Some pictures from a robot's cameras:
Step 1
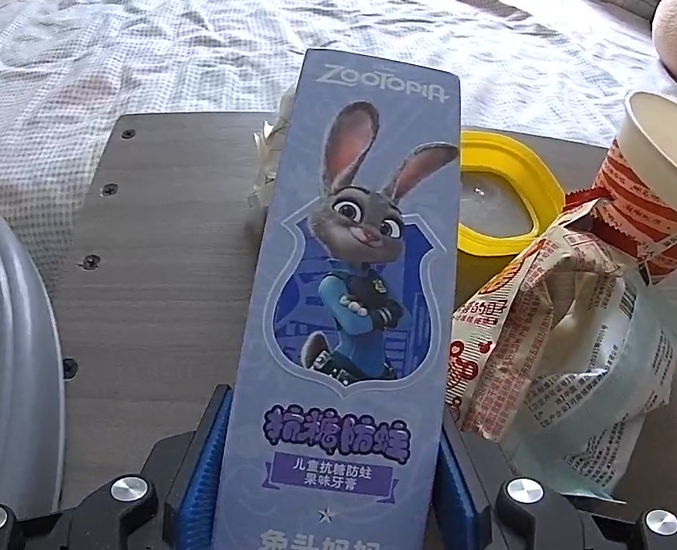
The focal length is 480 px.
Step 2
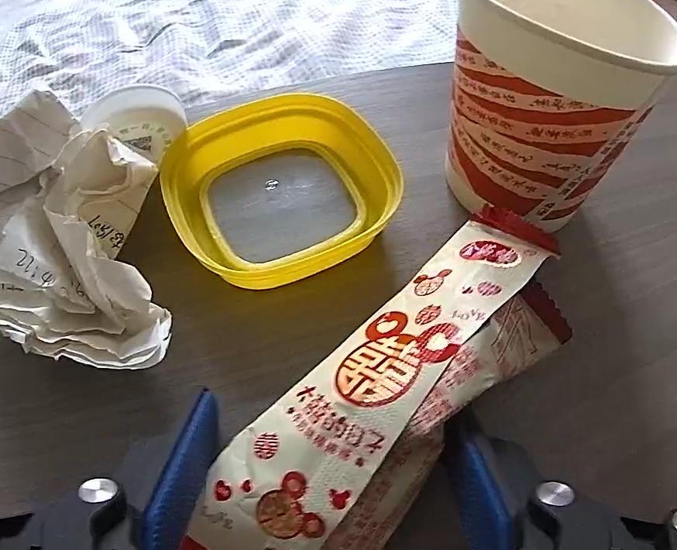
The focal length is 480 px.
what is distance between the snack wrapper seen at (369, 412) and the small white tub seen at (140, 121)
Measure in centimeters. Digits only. 11.3
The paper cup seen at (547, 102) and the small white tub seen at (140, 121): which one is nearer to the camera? paper cup
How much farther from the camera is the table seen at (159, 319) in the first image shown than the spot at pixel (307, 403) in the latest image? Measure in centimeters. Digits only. 6.7
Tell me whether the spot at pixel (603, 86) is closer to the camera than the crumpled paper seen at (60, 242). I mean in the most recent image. yes
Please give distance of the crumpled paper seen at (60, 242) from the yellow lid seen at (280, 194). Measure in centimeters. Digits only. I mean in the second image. 7.5
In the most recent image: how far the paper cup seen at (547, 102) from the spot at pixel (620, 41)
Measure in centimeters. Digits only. 4.7
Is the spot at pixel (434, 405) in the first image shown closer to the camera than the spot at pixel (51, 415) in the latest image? yes
